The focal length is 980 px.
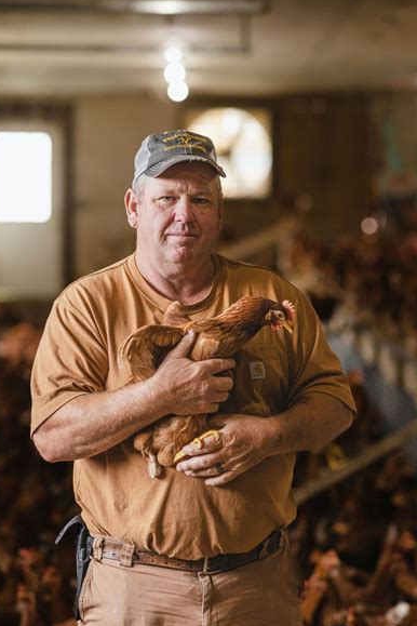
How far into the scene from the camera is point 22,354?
8.57 meters

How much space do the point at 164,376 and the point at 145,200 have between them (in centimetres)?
36

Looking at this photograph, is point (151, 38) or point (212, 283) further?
point (151, 38)

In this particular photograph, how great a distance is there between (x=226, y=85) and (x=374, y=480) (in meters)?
8.35

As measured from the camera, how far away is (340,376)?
1972 millimetres

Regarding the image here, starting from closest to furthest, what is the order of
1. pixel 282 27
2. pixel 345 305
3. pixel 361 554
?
1. pixel 361 554
2. pixel 345 305
3. pixel 282 27

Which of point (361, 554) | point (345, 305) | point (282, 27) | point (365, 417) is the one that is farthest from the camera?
point (282, 27)

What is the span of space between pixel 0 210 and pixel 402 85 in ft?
17.8

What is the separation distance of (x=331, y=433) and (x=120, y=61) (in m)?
9.31

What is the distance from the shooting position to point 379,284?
6679 millimetres

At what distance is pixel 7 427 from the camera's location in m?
6.08

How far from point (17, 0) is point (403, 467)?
4.57 m

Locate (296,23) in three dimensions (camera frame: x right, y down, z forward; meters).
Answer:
(0.75, -2.47, 8.39)

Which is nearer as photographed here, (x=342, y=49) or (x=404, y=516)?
(x=404, y=516)

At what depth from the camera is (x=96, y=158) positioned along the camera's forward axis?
12.4 m

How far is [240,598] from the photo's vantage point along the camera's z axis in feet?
6.06

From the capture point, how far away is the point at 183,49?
8.82 meters

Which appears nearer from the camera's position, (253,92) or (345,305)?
(345,305)

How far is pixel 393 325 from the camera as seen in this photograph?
6091 millimetres

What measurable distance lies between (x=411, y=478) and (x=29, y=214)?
27.4 feet

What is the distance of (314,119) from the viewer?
13280 mm

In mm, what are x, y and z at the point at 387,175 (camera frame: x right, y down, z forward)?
(2412, -1851, 13228)

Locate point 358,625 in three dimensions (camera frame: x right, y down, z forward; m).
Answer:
(0.48, 0.99, 3.11)
